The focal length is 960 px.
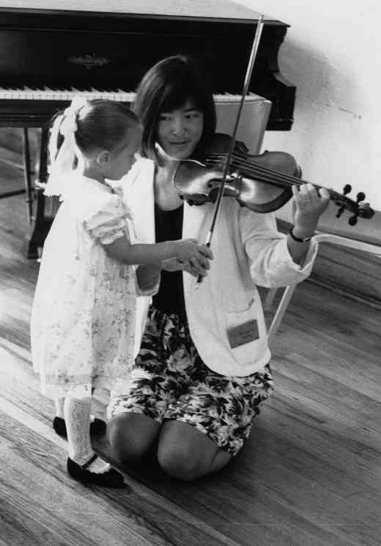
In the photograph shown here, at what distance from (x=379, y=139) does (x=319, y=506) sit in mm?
1682

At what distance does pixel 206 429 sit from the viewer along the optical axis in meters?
2.32

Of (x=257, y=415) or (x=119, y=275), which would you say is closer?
(x=119, y=275)

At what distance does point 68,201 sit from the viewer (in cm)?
211

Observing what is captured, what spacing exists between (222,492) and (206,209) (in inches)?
27.1

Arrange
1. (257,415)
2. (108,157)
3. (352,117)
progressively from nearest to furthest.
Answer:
(108,157)
(257,415)
(352,117)

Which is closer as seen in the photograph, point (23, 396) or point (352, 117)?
point (23, 396)

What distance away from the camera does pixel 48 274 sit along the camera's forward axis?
2.16 meters

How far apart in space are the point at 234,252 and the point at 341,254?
4.82 ft

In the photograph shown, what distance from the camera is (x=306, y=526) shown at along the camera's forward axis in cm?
222

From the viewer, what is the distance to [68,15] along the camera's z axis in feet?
10.2

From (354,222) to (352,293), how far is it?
160cm

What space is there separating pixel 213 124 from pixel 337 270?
155 centimetres

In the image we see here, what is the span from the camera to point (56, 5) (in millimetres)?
3160

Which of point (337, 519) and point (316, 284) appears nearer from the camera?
point (337, 519)

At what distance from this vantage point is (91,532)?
2076 mm

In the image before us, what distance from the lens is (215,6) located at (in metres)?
3.62

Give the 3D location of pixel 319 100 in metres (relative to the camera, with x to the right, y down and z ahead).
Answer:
(0.50, -0.67, 3.74)

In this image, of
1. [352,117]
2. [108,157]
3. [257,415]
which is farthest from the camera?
[352,117]

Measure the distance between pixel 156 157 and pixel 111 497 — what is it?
0.83 meters

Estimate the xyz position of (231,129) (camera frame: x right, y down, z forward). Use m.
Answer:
(0.14, -0.48, 3.24)

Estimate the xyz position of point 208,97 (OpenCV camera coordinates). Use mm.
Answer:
(43, -423, 2322)

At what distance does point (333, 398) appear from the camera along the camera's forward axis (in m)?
2.87
